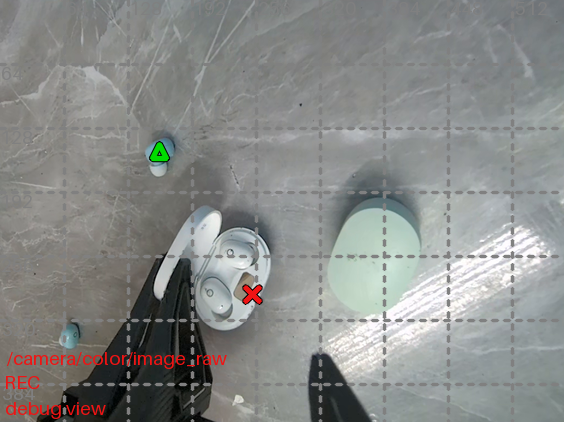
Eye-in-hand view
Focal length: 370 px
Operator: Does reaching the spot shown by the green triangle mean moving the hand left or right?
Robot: left
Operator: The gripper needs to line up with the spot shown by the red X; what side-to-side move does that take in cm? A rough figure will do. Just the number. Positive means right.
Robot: 1
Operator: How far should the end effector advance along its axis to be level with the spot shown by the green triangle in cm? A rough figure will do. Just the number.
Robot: 17
